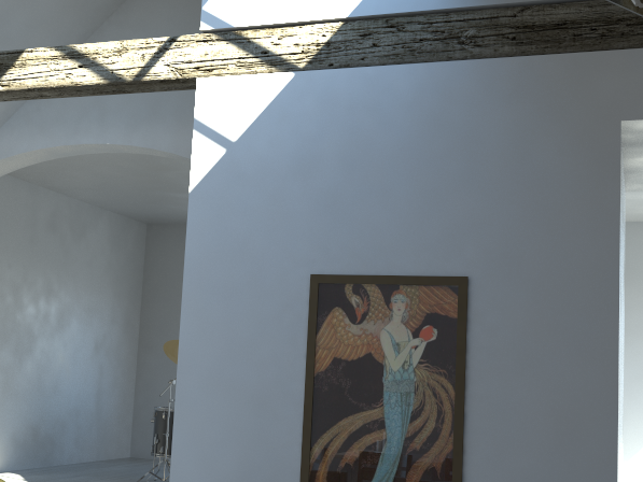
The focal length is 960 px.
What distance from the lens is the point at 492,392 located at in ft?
13.7

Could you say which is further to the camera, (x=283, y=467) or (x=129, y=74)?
(x=129, y=74)

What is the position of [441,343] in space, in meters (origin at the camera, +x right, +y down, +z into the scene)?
(0.53, 0.46, 4.28)

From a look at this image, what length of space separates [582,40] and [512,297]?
46.6 inches

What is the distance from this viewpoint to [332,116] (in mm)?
4606

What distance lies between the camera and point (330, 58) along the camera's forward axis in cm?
467

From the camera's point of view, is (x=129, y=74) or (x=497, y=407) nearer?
(x=497, y=407)

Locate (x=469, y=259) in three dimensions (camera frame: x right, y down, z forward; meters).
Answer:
(0.65, 0.08, 4.30)

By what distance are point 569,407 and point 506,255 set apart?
2.29ft

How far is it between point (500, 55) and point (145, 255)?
27.2 feet

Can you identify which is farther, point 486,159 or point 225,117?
point 225,117

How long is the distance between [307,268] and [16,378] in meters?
5.96

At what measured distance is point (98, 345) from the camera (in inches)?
433

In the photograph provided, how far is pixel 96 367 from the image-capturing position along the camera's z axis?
11.0 m

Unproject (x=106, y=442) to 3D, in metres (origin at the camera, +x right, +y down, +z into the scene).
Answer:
(-2.55, 2.39, 11.16)

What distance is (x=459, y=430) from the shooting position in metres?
4.19

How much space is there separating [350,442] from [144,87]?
7.17ft

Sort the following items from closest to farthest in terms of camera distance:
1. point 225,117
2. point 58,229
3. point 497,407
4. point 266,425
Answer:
point 497,407 < point 266,425 < point 225,117 < point 58,229

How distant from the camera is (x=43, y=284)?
9955mm

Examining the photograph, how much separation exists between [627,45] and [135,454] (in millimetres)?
8986

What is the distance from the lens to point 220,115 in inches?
189

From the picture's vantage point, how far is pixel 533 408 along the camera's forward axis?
412cm

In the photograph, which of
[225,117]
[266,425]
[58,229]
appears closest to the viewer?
[266,425]
